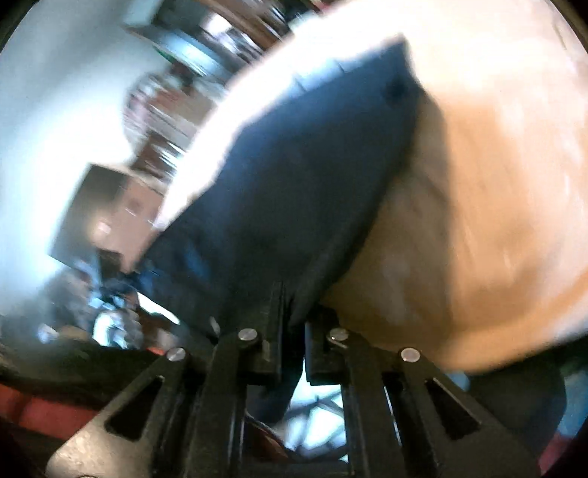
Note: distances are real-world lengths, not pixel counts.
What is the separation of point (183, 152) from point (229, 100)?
102.2 centimetres

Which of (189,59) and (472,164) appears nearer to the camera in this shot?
(472,164)

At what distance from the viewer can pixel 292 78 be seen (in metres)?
0.467

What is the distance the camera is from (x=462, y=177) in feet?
0.469

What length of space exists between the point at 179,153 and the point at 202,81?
2.888ft

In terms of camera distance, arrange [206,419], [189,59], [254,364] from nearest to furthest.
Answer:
[206,419]
[254,364]
[189,59]

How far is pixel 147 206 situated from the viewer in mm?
1303

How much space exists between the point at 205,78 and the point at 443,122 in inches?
99.13

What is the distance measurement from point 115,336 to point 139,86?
2184 mm

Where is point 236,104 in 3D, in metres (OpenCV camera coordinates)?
(-0.225, -0.528, 0.771)

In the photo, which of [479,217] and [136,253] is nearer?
[479,217]

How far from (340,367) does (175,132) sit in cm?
206.7

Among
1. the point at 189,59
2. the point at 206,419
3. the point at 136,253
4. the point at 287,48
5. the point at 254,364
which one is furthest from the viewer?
the point at 189,59

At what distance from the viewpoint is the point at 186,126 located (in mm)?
1601

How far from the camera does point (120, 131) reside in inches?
56.90

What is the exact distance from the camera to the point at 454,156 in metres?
0.153

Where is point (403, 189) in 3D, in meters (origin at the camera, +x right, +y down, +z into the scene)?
(0.096, -0.043, 0.183)

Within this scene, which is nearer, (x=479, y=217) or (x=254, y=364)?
(x=254, y=364)

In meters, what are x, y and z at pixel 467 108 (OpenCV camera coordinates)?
(0.169, -0.127, 0.149)

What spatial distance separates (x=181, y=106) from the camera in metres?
1.597

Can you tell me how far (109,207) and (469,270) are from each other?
1854 millimetres

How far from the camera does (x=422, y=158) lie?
0.176 m

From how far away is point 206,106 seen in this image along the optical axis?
1785 mm
